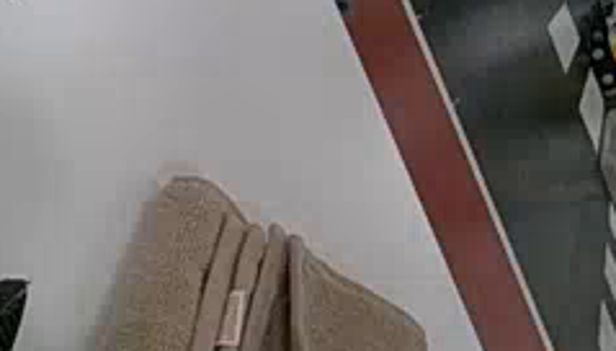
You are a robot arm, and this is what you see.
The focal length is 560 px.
Input: How long would a straight line from the spot at x=573, y=76 to the spot at x=496, y=287 be?
a. 15.0ft b. 8.3ft
Output: a.
Input: Say which is more distant from the camera: the spot at x=588, y=132 or the spot at x=524, y=316.
a. the spot at x=524, y=316 b. the spot at x=588, y=132
Output: b.
Input: For the spot at x=573, y=76 and the spot at x=158, y=112, how much farther from the camera is the first?
a. 4.9ft b. 20.9ft c. 10.1ft
Output: b.
